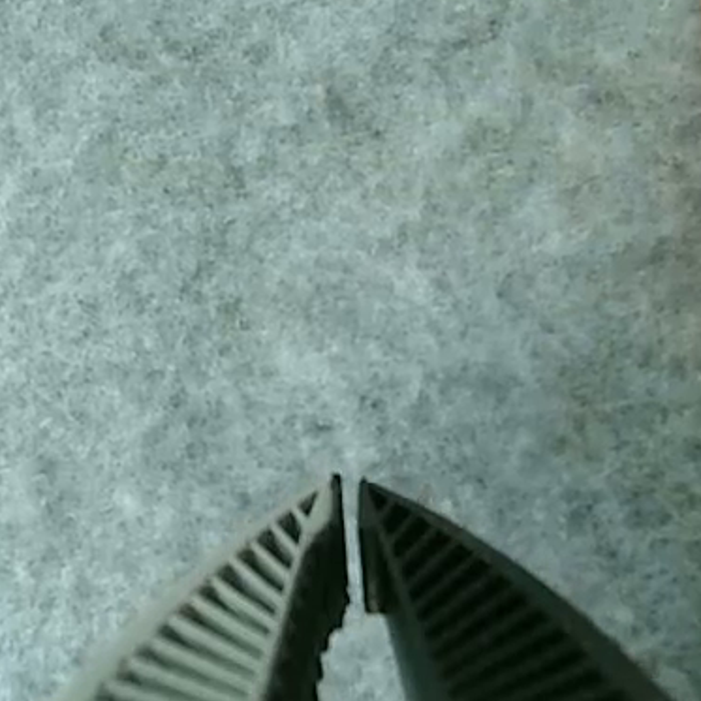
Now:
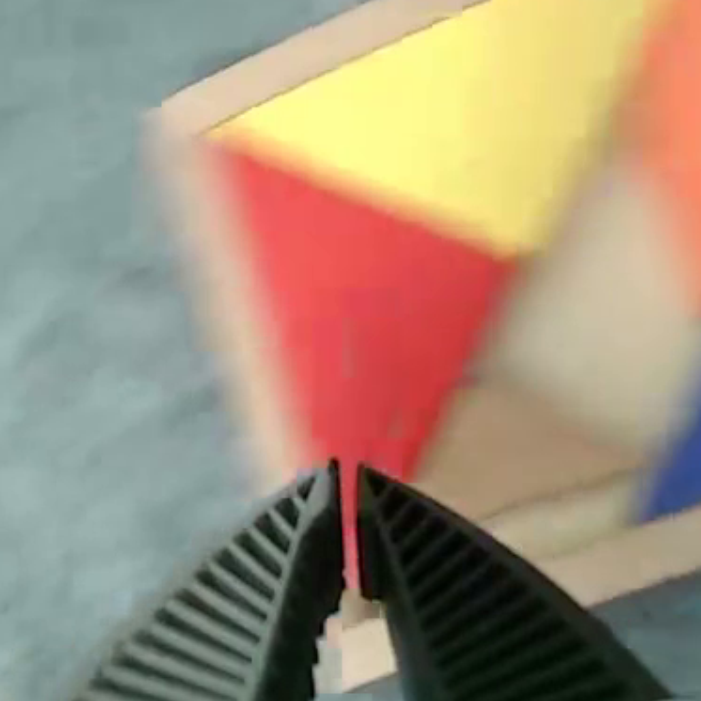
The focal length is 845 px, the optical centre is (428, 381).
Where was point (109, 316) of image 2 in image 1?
[567, 134]
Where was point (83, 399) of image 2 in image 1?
[508, 215]
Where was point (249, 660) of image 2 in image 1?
on the gripper
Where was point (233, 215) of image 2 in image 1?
out of view
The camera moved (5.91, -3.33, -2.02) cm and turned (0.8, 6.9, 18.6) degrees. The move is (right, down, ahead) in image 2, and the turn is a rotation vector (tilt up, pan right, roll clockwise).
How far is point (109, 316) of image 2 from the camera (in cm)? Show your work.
Same point in image 1: (567, 134)
Lens distortion: small
Without the rotation = (567, 134) rotated by (-0.8, -6.9, -18.6) degrees = (383, 133)
Shift in x = 383 - 109 = 274 px
Pixels from centre = 383 - 428 = -45 px
Depth = (focal length * move right - pixels from centre * move ahead) / shift = (845 * 5.91 - (-45) * (-2.02)) / 274 = (4993.95 - 90.9) / 274 = 4903.05 / 274 = 17.9 cm
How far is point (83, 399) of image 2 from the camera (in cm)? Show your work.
Same point in image 1: (508, 215)
Lens distortion: small
Without the rotation = (508, 215) rotated by (-0.8, -6.9, -18.6) degrees = (353, 227)
Shift in x = 353 - 83 = 270 px
Pixels from centre = 353 - 428 = -75 px
Depth = (focal length * move right - pixels from centre * move ahead) / shift = (845 * 5.91 - (-75) * (-2.02)) / 270 = (4993.95 - 151.5) / 270 = 4842.45 / 270 = 17.9 cm
